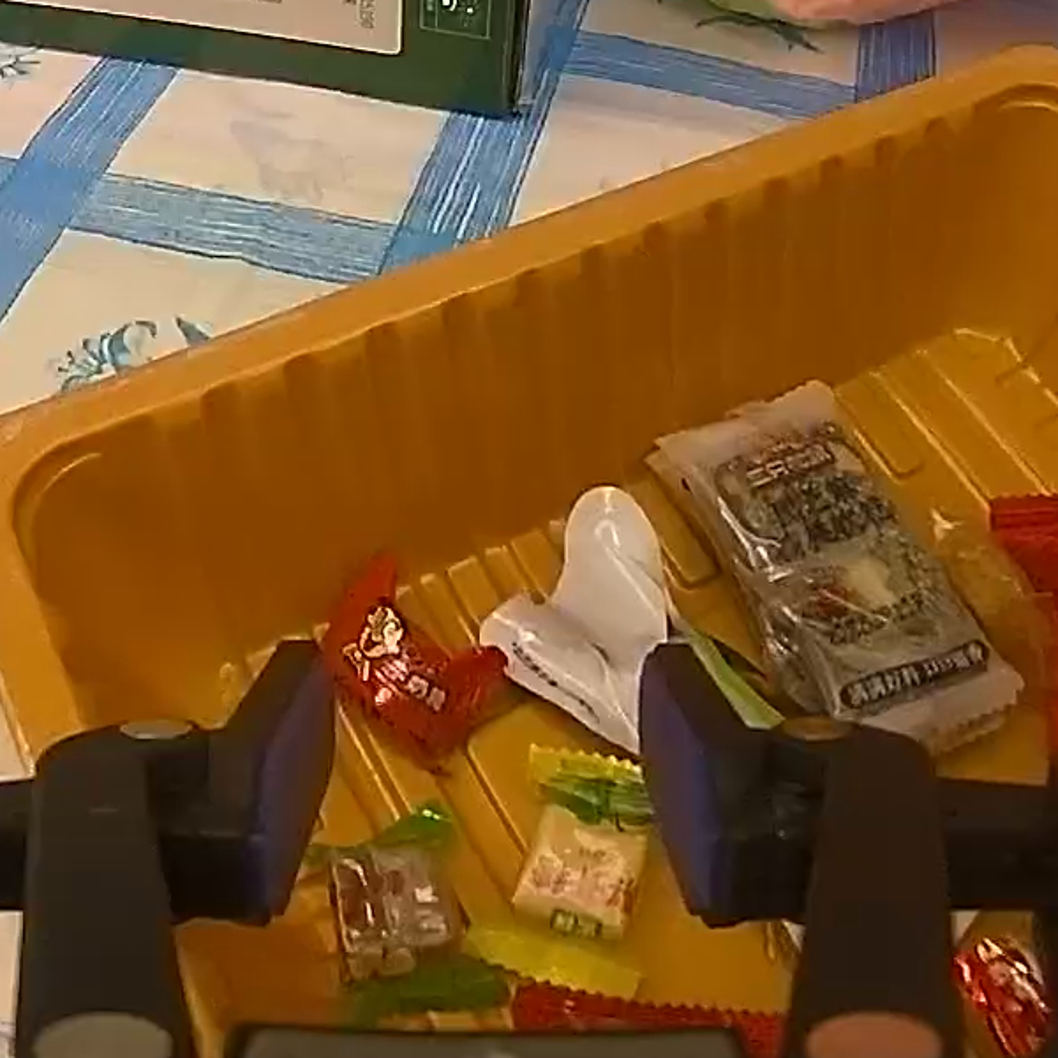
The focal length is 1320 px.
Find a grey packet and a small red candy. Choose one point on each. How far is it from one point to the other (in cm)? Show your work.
Grey packet: pixel (826, 579), depth ≈ 25.4 cm
Small red candy: pixel (402, 676), depth ≈ 24.9 cm
Offset across the image ≈ 8.6 cm
Depth offset = 25.4 - 24.9 = 0.5 cm
Straight-line distance = √(offset across the image² + depth offset²) = √(8.6² + 0.5²) = 8.6 cm
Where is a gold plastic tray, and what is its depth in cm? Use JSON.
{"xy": [208, 455], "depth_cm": 23.4}
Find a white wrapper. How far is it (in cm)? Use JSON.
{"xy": [596, 605], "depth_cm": 24.4}
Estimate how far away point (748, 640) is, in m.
0.266
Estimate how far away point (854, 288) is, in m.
0.297
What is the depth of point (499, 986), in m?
0.215
